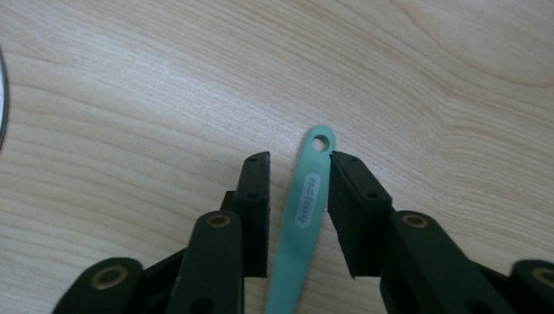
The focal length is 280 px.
Between the mint-green utensil handle at pixel (307, 196) and the surface at (511, 249), how far is it in metres? Just the number.
Answer:
0.110
Between the surface at (281, 149) and the surface at (429, 253), how far is it in metres? Just the number.
Answer:
0.084
Between the surface at (473, 126) and the surface at (267, 155), how far is it in metres? Just the number.
Answer:
0.109
Between the surface at (474, 89) and the surface at (464, 47), how far is it in metres? Just the number.
Answer:
0.022
